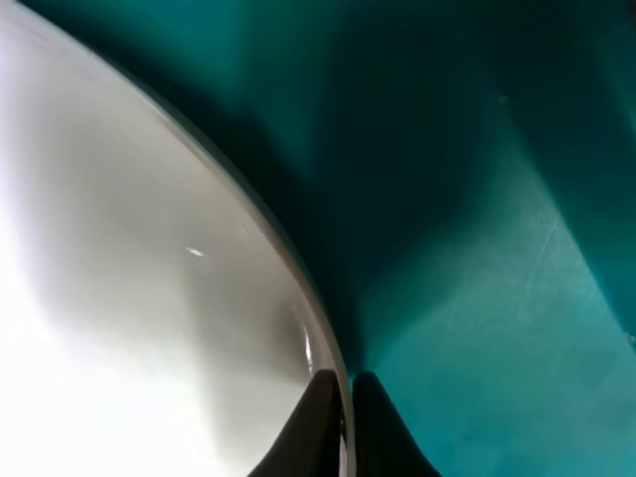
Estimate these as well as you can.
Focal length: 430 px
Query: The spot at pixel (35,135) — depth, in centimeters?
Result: 8.6
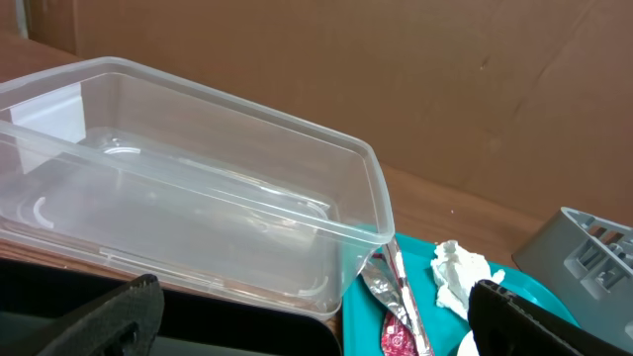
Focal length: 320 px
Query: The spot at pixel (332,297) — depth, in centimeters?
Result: 28.8
